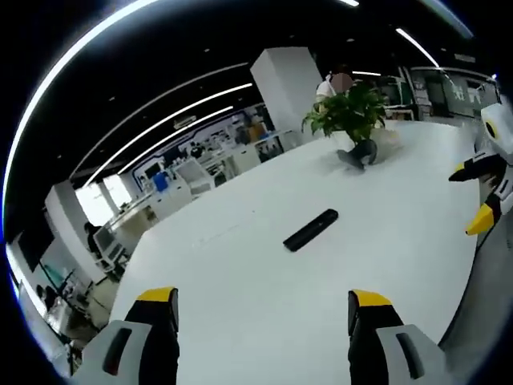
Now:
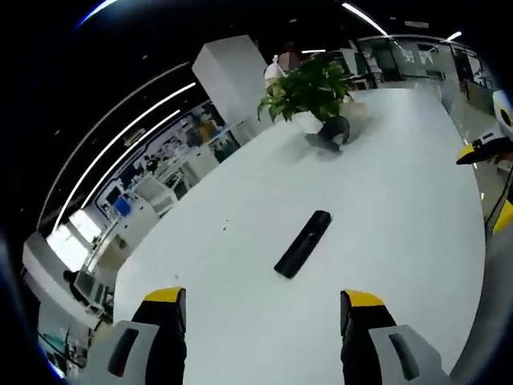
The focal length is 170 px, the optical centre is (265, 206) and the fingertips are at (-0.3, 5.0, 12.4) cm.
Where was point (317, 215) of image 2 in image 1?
[328, 212]
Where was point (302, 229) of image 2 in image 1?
[313, 220]
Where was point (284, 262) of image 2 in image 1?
[292, 239]
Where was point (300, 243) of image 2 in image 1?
[308, 228]
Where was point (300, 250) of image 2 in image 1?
[307, 234]
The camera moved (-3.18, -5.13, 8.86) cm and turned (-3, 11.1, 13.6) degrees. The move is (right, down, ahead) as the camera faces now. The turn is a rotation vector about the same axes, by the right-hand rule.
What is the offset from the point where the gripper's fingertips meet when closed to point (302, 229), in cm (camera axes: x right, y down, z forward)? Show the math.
Match in image 1: (313, 220)
Lens distortion: small
Corrected for the turn = (313, 220) rotated by (3, -11.1, -13.6) degrees = (280, 203)
Shift in y = 203 − 229 = -26 px
Pixels from centre = 203 − 206 = -3 px
Depth = (focal length × move down − pixels from centre × move ahead) ÷ shift = (170 × (-5.13) − (-3) × 8.86) ÷ (-26) = (-872.1 − (-26.58)) ÷ (-26) = -845.52 ÷ (-26) = 32.5 cm
Right of the camera ≈ 7.3 cm
Down from the camera ≈ 4.6 cm
From the fingertips = (right, down, depth) − fingertips = (7.3, 4.6, 32.5) − (-0.3, 5.0, 12.4) = (7.6, -0.4, 20.1) cm
If I closed now, would that point be between the fingertips? no
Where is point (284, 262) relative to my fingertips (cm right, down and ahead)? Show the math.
Match in image 1: (292, 239)
Lens distortion: small
Corrected for the turn = (292, 239) rotated by (3, -11.1, -13.6) degrees = (265, 226)
Shift in y = 226 − 262 = -36 px
Pixels from centre = 226 − 206 = 20 px
Depth = (focal length × move down − pixels from centre × move ahead) ÷ shift = (170 × (-5.13) − 20 × 8.86) ÷ (-36) = (-872.1 − 177.2) ÷ (-36) = -1049.3 ÷ (-36) = 29.1 cm
Right of the camera ≈ 3.5 cm
Down from the camera ≈ 10.1 cm
From the fingertips = (right, down, depth) − fingertips = (3.5, 10.1, 29.1) − (-0.3, 5.0, 12.4) = (3.8, 5.1, 16.7) cm
If I closed now, would that point be between the fingertips? no
